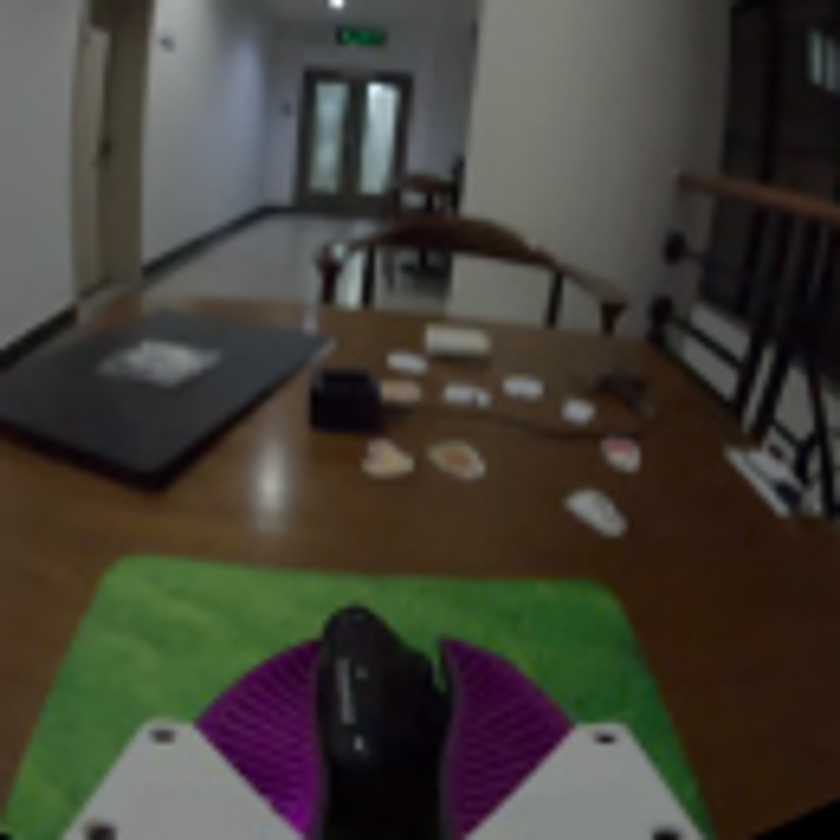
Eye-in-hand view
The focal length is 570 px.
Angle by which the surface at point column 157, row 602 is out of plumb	90 degrees
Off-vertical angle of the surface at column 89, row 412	89 degrees
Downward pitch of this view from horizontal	26 degrees
